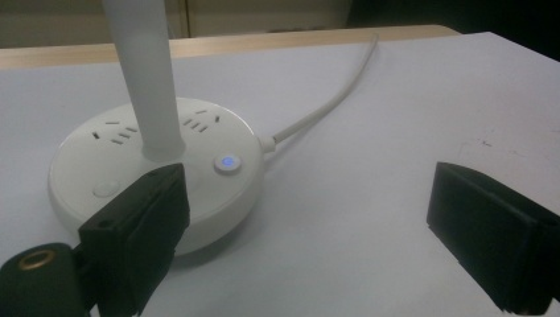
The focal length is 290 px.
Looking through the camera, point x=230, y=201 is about 15 centimeters away.
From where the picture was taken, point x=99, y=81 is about 26 centimeters away.
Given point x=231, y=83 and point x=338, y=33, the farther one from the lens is point x=338, y=33.
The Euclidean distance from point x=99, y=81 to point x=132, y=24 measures 18 centimeters.
